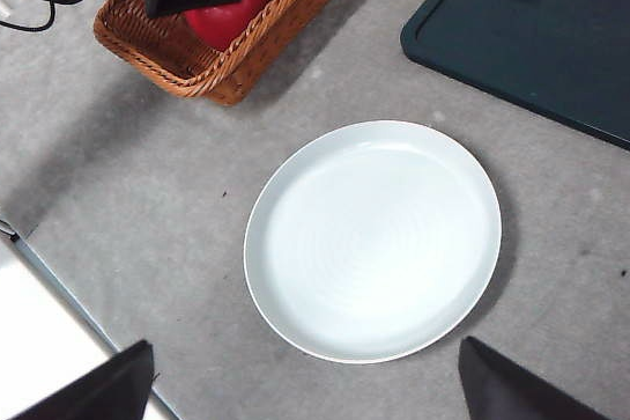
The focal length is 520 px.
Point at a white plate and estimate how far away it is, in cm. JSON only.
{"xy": [372, 243], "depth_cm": 38.0}
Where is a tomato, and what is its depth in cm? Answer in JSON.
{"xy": [221, 19], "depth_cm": 46.7}
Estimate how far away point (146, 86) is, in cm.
55.0
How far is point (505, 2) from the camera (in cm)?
42.3
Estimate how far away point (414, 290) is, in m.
0.355
